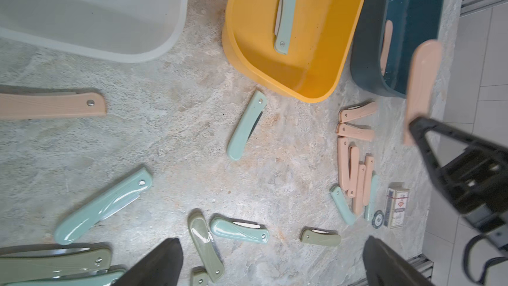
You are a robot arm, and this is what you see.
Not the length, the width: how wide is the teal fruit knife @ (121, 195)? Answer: 2.3 cm
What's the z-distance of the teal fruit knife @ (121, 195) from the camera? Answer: Its depth is about 21.4 cm.
